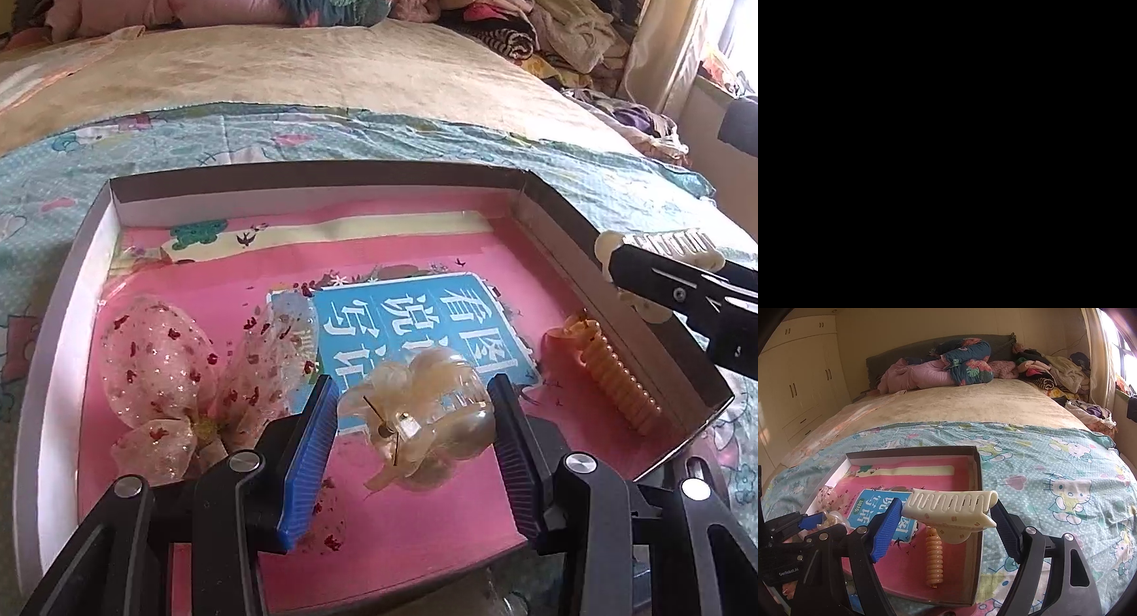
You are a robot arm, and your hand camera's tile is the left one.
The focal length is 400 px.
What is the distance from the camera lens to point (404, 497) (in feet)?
0.458

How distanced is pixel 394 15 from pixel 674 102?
1.302m

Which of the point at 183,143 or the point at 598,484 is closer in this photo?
the point at 598,484

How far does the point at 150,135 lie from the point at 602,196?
462 mm

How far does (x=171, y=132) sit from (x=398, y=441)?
0.356 meters

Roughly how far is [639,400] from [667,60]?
188.8cm

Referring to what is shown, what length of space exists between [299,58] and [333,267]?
53.1 cm

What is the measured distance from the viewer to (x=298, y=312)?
0.147 meters

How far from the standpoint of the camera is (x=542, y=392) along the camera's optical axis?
18.3 cm

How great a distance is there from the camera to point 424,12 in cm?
129.5

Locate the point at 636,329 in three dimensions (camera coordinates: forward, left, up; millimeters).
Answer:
(206, -153, -14)

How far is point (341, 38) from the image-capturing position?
0.779 m

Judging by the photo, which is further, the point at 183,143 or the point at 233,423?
the point at 183,143

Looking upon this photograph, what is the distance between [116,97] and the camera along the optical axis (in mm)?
374

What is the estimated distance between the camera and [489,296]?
224mm

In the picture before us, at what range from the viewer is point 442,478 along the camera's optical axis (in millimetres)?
117

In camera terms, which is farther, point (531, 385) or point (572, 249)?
point (572, 249)

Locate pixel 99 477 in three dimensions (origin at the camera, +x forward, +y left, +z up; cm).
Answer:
(11.9, 11.0, -6.7)

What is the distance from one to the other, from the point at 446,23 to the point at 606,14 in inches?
32.06

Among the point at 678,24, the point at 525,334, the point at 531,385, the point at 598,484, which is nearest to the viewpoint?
the point at 598,484

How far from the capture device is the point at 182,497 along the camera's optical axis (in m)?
0.072

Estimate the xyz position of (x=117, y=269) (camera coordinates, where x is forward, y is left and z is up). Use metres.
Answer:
(0.196, 0.151, 0.020)

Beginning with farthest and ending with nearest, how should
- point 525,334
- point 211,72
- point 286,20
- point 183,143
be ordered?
point 286,20 → point 211,72 → point 183,143 → point 525,334
